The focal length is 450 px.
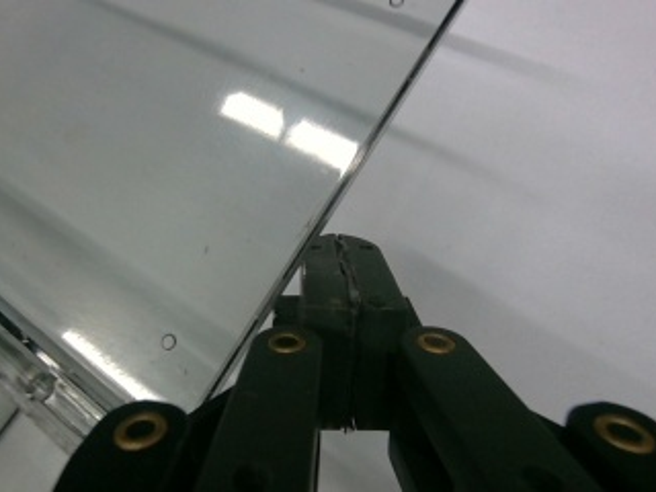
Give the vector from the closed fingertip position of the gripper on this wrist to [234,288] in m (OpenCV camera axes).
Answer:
(-0.029, 0.004, 0.020)

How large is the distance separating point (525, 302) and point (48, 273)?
14.6 centimetres

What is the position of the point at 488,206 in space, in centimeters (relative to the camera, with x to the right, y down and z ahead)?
(4.7, -1.2, 13.3)

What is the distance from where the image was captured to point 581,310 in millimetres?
121

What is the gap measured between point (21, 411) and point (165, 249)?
6.3 centimetres

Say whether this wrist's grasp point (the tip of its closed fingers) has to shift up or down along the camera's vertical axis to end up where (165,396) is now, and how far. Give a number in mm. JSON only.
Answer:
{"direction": "down", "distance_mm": 34}

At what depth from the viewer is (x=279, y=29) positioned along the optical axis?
0.547 ft

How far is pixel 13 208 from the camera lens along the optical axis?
151 millimetres

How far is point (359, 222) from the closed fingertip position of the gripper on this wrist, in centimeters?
2.9

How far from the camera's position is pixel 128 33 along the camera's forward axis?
0.18m

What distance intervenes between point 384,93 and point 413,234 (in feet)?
0.17

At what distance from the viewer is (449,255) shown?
5.10 inches

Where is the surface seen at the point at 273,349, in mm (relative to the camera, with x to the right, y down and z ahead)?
(-9, 16, 70)

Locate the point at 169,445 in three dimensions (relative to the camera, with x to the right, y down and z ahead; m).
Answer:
(-0.019, 0.024, 0.052)

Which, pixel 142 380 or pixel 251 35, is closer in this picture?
pixel 142 380

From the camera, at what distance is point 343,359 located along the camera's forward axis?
7.8cm

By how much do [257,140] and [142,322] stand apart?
2.76 inches

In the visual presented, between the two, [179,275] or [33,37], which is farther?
[33,37]

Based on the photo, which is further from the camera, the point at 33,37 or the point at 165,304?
the point at 33,37

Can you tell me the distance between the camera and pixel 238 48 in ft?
0.54

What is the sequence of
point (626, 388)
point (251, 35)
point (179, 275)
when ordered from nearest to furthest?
point (626, 388)
point (179, 275)
point (251, 35)

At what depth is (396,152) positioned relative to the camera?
0.14 meters

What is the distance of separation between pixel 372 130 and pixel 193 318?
82 mm

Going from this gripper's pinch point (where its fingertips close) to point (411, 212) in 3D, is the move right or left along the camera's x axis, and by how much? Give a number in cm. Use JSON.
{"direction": "right", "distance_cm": 2.3}

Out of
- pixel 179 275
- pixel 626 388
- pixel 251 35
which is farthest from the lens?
pixel 251 35

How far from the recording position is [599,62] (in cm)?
14.5

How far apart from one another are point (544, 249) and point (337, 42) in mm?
100
